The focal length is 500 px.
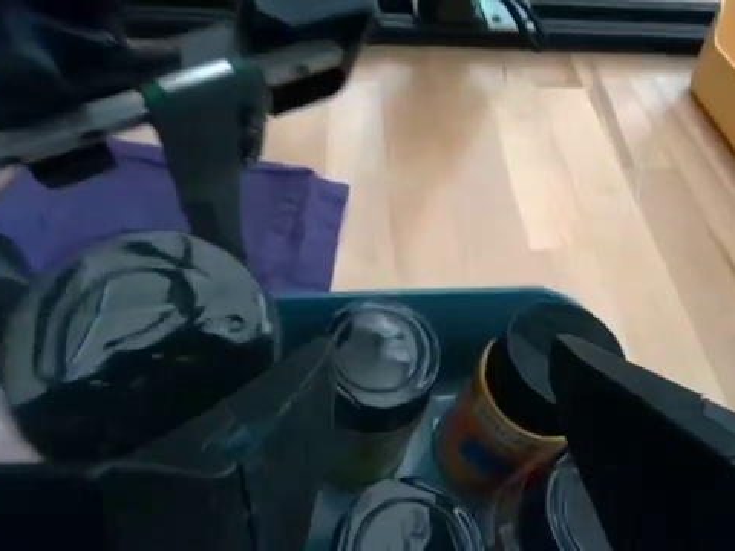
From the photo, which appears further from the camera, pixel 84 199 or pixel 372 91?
pixel 372 91

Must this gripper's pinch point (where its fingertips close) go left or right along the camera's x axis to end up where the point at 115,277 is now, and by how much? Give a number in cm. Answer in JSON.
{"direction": "left", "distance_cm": 7.1}

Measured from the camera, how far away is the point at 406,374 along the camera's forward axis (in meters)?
0.166

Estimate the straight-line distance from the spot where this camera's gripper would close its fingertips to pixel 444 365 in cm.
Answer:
15.6

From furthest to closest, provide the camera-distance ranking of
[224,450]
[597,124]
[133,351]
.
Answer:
[597,124] > [133,351] > [224,450]

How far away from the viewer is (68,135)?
0.128m

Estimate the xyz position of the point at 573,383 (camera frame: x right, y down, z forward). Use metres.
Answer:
(0.039, 0.020, 0.091)

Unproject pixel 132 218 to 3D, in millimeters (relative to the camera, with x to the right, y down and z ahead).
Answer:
(-155, -38, 339)

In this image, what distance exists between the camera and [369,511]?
0.462 feet

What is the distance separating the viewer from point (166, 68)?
128 millimetres

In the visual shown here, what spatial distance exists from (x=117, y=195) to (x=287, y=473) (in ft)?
1.084

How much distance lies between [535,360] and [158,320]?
0.118 meters

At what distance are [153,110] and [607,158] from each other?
1.244ft

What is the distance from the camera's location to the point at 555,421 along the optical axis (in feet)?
0.536

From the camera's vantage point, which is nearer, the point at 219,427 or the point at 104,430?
the point at 219,427

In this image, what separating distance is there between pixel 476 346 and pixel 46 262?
26.3 centimetres

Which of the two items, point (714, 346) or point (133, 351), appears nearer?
point (133, 351)

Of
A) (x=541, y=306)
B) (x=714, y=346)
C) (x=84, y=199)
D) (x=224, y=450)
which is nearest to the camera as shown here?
(x=224, y=450)

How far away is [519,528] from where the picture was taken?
0.158m

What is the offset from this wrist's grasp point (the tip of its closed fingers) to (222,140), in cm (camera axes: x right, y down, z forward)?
(-5.2, -5.2, 1.5)

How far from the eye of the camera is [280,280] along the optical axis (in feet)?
1.034

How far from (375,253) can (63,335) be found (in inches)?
9.47

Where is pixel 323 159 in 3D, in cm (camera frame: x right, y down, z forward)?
(-3.3, -8.9, 38.6)

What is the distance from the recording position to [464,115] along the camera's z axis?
423 mm

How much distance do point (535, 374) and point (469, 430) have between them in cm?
5.2

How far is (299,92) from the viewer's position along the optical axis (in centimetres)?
17.6

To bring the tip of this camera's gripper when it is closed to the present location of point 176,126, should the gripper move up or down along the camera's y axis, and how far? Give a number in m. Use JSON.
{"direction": "up", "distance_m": 0.053}
